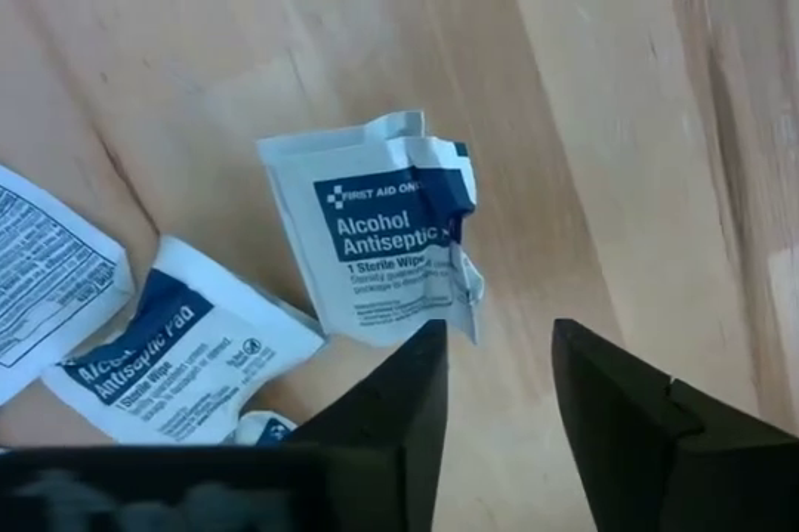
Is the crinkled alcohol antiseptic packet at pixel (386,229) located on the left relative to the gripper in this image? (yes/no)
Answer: Yes.
